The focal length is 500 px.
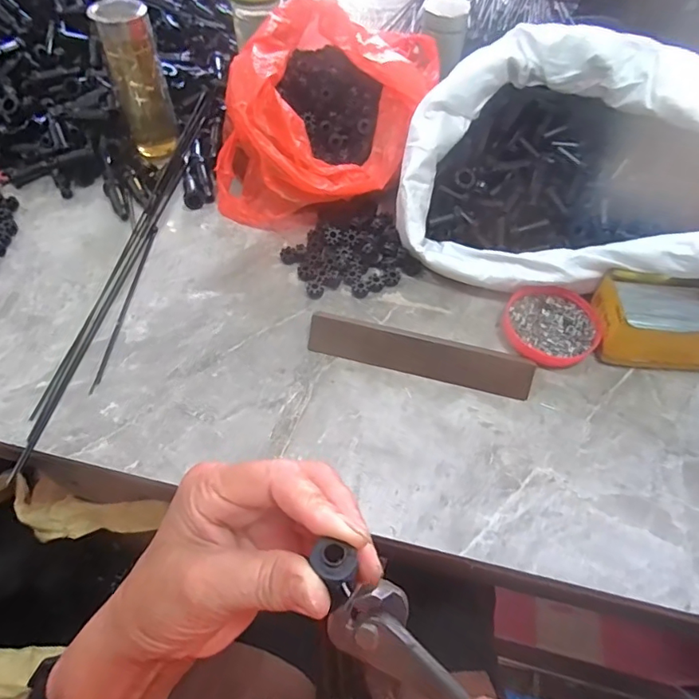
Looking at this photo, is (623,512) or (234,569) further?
(623,512)

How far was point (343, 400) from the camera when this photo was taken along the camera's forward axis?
1.544 feet

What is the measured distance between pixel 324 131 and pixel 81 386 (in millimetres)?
440

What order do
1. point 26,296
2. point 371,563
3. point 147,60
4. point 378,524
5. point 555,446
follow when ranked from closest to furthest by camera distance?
point 371,563 → point 378,524 → point 555,446 → point 26,296 → point 147,60

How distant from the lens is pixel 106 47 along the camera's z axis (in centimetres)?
55.6

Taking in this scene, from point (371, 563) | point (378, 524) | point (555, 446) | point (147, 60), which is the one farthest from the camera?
point (147, 60)

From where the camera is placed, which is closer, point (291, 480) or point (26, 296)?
point (291, 480)

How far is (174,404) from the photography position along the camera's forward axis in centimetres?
46.1

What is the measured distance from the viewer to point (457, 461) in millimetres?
441

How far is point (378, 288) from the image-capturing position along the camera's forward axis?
0.548 m

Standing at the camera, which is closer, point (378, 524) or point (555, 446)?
point (378, 524)

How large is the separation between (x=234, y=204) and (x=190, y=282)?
0.120m

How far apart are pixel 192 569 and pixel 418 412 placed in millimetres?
292

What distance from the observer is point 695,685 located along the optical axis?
936 millimetres

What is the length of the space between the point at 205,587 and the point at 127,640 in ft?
0.199

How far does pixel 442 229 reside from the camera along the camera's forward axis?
1.845 ft

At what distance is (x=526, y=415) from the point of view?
470 mm

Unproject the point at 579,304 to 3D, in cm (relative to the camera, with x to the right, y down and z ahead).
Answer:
(23.9, -4.7, 53.0)

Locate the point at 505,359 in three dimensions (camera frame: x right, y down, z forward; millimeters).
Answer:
(148, 9, 477)

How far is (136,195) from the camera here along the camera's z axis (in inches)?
24.23

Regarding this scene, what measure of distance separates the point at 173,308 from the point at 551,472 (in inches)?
16.01

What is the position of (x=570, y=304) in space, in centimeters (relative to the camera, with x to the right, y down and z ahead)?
(22.9, -4.6, 52.7)

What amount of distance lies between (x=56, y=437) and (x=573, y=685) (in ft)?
3.508
